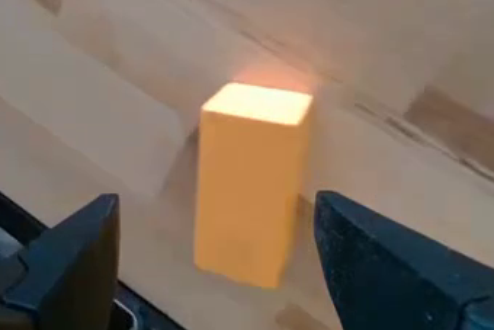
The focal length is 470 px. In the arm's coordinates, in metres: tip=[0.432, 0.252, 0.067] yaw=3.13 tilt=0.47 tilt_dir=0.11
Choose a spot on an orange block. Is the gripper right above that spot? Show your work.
Orange block: at (257, 117)
Where the gripper would land: (269, 152)
Gap right in the picture ≈ -0.004 m
Gap up in the picture ≈ 0.010 m
Picture right, in the arm's axes = (cos(yaw), sin(yaw)) = (cos(3.13), sin(3.13)) = (-1.000, 0.012)
Picture up, in the arm's axes = (-sin(yaw), cos(yaw)) = (-0.012, -1.000)
Move = gap right × picture right + gap up × picture up = -0.004 × (-1.000, 0.012) + 0.010 × (-0.012, -1.000) = (0.004, -0.010) m
Goal = tip + move = (0.432, 0.252) + (0.004, -0.010) = (0.436, 0.242) m
Length of the move = √(0.004² + (-0.010)²) = 0.011 m
Lined up (within 0.02 m)? 0.011 < 0.02, so yes
